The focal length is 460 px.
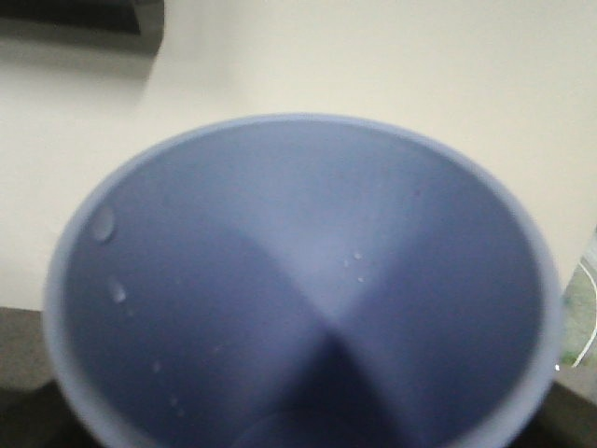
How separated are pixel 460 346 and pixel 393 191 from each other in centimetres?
3.8

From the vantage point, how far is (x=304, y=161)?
112 millimetres

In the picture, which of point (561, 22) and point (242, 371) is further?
point (561, 22)

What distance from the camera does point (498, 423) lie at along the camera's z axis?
0.056 m

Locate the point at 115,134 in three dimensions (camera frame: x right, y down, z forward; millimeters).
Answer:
(-168, -71, 413)

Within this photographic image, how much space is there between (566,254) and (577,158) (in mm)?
101

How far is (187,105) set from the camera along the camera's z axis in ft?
1.313

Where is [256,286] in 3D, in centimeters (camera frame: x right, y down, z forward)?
(-1.2, 1.9, 12.4)

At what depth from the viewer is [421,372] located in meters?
0.112

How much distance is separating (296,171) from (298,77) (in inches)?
11.61

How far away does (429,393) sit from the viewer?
0.108 metres

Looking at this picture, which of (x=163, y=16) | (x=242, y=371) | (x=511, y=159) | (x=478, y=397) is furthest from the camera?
(x=511, y=159)

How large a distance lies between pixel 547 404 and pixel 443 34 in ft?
1.139

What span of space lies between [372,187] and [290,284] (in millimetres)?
36

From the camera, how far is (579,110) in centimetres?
38.0

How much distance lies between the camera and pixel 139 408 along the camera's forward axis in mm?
87

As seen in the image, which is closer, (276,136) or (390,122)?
(276,136)

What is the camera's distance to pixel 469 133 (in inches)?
15.57

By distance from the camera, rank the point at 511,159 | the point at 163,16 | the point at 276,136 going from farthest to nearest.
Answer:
the point at 511,159 > the point at 163,16 > the point at 276,136

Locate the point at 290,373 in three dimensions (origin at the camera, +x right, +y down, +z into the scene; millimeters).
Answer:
(-4, 48, 139)

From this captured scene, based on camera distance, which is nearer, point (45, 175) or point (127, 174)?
point (127, 174)

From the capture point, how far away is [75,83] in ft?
1.287

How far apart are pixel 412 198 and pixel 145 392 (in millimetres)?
72
